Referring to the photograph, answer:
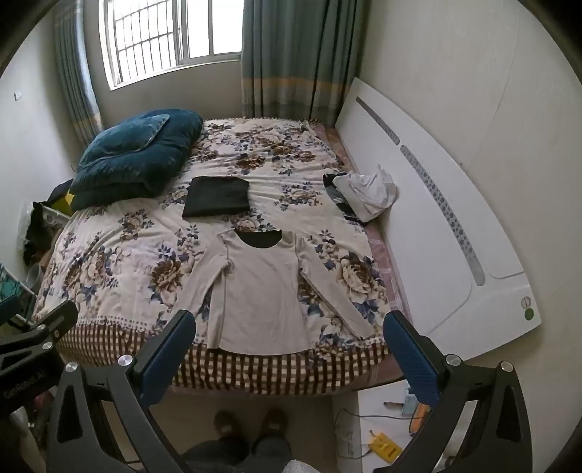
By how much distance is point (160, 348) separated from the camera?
77 mm

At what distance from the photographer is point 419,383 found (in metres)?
0.071

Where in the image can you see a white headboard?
(436,218)

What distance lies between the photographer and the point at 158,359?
0.071 metres

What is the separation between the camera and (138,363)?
0.208 ft

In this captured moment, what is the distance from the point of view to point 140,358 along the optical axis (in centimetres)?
6.6

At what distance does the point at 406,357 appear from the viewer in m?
0.087

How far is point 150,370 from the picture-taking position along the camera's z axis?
0.210 ft
